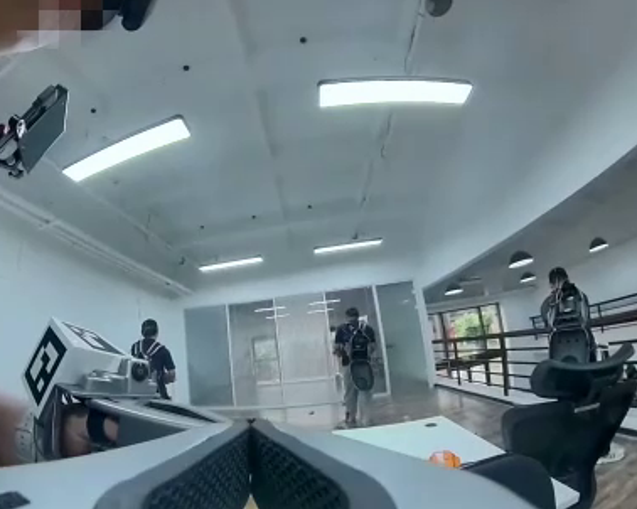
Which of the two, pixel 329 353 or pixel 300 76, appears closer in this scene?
pixel 300 76

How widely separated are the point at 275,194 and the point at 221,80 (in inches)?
81.95

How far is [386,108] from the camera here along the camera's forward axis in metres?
2.935

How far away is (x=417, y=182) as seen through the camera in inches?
171.58

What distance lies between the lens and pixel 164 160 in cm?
285.2

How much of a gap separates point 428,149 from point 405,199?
1296 millimetres

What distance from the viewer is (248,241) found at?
17.525ft

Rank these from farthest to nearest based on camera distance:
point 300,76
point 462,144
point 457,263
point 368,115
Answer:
point 457,263 → point 462,144 → point 368,115 → point 300,76

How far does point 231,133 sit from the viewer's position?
2825 mm

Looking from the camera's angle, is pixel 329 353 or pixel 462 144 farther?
pixel 329 353

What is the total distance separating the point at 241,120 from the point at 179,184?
1.408m

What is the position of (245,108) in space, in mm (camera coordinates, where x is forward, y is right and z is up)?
(2569, -720, 1621)

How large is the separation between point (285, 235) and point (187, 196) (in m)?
2.280

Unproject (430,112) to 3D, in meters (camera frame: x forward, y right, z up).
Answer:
(2.987, 1.408, 1.730)

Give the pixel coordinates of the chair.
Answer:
(521,484)

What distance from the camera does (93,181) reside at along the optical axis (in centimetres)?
261.7

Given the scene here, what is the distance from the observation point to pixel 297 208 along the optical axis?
4575 millimetres

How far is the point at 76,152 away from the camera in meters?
2.117
